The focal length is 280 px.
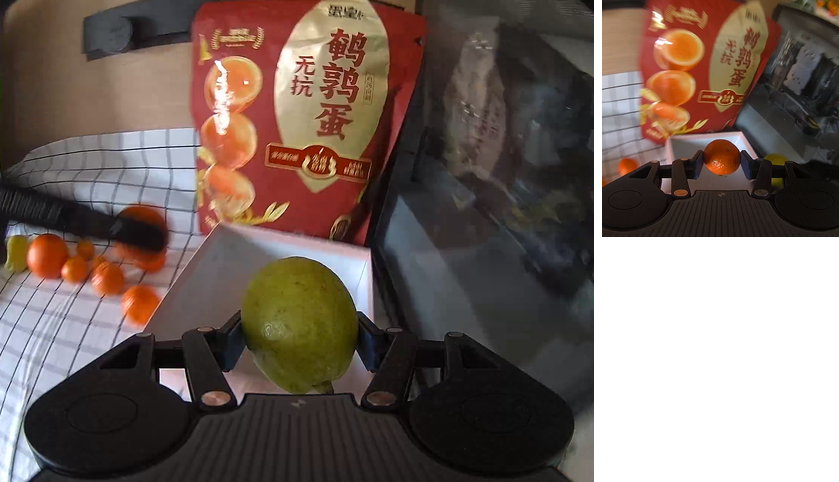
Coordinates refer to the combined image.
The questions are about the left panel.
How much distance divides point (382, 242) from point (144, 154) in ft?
1.342

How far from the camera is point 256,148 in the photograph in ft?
1.019

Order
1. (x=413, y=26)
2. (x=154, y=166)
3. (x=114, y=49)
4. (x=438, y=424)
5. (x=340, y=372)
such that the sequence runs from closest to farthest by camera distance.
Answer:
1. (x=438, y=424)
2. (x=340, y=372)
3. (x=413, y=26)
4. (x=114, y=49)
5. (x=154, y=166)

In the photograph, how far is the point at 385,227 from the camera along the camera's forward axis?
0.382m

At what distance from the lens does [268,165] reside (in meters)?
0.317

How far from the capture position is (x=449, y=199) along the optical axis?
1.079 ft

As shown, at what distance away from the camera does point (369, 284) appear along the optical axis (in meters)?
0.298

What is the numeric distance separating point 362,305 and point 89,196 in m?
0.457

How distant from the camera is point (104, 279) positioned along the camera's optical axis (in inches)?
11.56

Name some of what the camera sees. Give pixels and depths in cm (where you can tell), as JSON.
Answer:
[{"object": "tan tabletop", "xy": [89, 95], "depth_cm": 33.8}, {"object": "checked cloth", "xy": [71, 335], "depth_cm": 25.0}, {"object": "tall red snack bag", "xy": [307, 121], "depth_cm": 28.4}, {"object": "large yellow-green lemon-like fruit", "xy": [300, 316], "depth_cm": 10.4}, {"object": "dark glass-sided case", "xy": [483, 166]}]

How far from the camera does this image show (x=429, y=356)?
3.17 inches

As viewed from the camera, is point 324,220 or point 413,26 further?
point 324,220

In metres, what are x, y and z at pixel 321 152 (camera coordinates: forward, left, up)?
(0.298, -0.027, 0.098)

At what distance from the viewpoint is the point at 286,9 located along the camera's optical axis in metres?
0.230

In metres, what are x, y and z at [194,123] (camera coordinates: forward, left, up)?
(0.336, 0.136, 0.158)

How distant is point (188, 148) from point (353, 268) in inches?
12.32

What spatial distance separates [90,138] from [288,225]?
0.399 meters

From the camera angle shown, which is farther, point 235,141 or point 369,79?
point 235,141
